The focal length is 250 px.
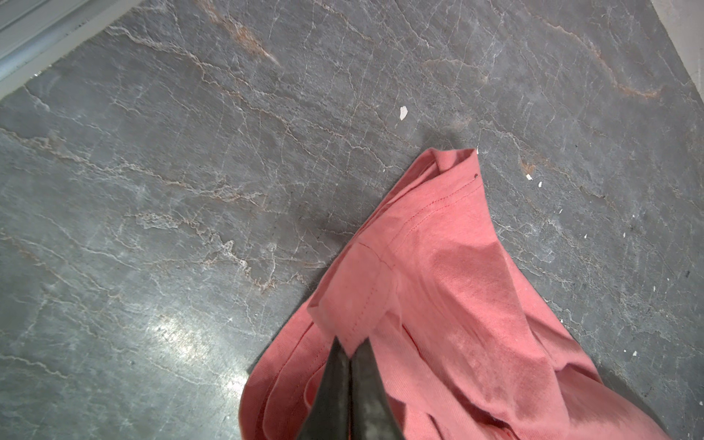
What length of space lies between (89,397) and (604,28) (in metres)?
0.495

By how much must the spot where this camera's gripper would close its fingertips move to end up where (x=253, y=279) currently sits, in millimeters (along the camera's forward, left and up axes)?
(58, 60, 11)

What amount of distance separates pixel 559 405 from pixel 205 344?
9.28 inches

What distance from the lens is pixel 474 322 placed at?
17.1 cm

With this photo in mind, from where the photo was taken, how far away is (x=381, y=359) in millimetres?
143

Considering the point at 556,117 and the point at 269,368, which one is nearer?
the point at 269,368

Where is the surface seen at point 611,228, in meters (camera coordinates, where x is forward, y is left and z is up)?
(0.247, -0.261, -0.018)

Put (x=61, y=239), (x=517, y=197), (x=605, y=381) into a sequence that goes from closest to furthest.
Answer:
(x=61, y=239), (x=517, y=197), (x=605, y=381)

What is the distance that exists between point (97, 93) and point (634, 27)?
1.587 ft

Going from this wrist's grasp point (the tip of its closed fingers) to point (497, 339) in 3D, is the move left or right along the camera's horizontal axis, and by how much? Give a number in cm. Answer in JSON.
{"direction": "right", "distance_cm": 10.2}

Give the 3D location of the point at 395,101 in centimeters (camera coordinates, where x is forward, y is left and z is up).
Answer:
(18.3, -3.2, 7.5)

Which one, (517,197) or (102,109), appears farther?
(517,197)

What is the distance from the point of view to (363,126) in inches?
6.91

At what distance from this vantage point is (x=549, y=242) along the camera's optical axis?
0.222m

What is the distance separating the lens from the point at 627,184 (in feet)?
0.840

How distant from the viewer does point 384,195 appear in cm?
17.8

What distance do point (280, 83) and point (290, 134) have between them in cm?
3.2

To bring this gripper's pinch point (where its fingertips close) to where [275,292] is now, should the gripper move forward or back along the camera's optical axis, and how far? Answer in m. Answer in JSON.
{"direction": "forward", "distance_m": 0.061}

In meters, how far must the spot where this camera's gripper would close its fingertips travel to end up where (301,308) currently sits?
0.071

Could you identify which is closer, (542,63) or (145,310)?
(145,310)

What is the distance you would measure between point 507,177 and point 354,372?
8.05 inches

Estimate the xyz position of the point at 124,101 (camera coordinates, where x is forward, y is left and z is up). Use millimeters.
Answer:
(136, 126, 56)

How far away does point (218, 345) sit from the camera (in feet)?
0.476

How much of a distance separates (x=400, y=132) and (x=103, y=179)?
0.596 feet

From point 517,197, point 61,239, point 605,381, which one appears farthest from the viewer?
point 605,381

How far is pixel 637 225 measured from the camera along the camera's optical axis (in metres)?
0.259

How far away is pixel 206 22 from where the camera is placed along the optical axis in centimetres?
14.9
